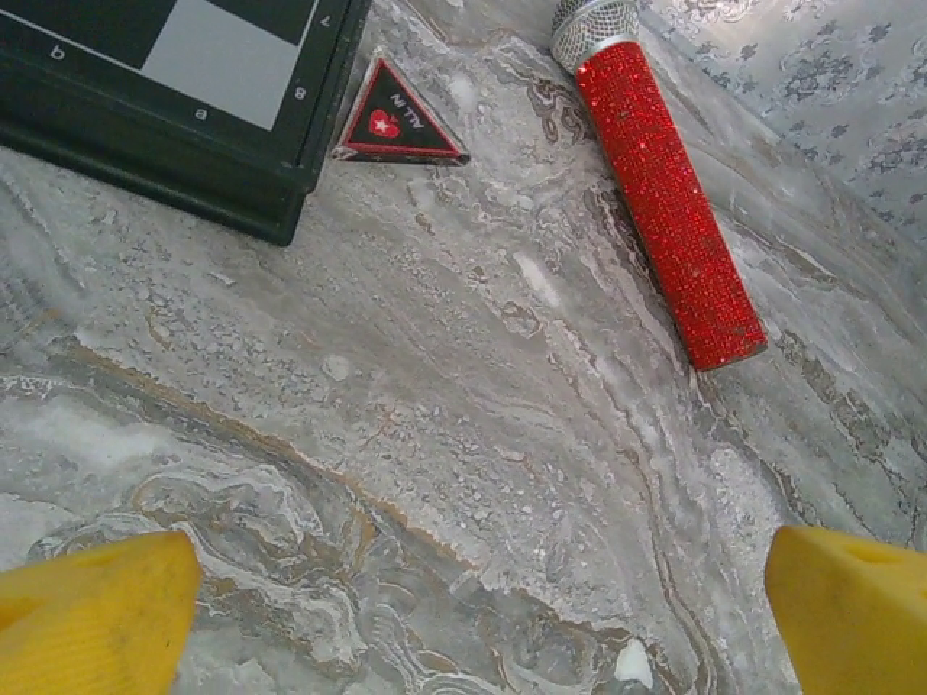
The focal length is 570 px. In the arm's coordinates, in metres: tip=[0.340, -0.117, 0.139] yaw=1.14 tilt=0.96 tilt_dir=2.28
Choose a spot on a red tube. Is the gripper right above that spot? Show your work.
Red tube: at (665, 187)
Going straight down, the gripper lands at: (295, 572)
Offset right in the image ≈ 0.164 m
Offset up in the image ≈ 0.194 m
Image right, in the arm's axes = (cos(yaw), sin(yaw)) = (cos(1.14), sin(1.14)) = (0.418, 0.909)
Image up, in the arm's axes = (-sin(yaw), cos(yaw)) = (-0.909, 0.418)
Move = offset right × image right + offset up × image up = 0.164 × (0.418, 0.909) + 0.194 × (-0.909, 0.418) = (-0.108, 0.230) m
New position = tip + move = (0.340, -0.117) + (-0.108, 0.230) = (0.232, 0.113) m
Distance to move = √((-0.108)² + 0.230²) = 0.254 m
Lined up (within 0.02 m)? 0.254 ≥ 0.02, so no
